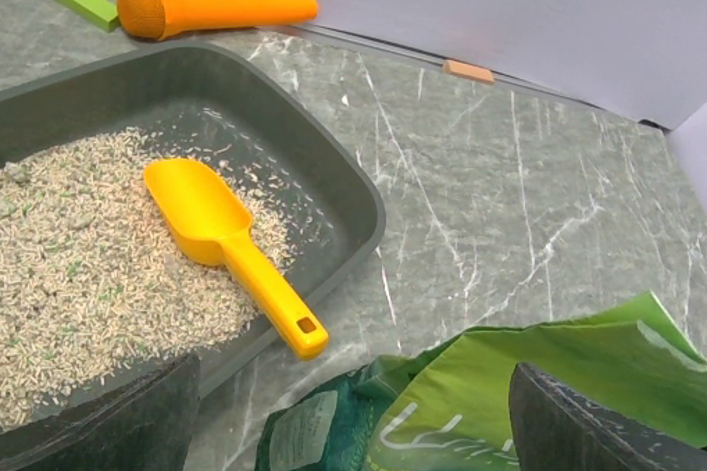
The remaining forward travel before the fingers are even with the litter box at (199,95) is 39.4 centimetres.
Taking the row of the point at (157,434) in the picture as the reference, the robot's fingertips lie above it.
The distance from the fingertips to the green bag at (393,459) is 12.8 centimetres.
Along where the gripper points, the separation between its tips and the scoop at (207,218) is 23.1 centimetres.
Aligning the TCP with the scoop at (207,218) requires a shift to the left.
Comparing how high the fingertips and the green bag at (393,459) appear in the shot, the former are higher.
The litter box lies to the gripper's left.
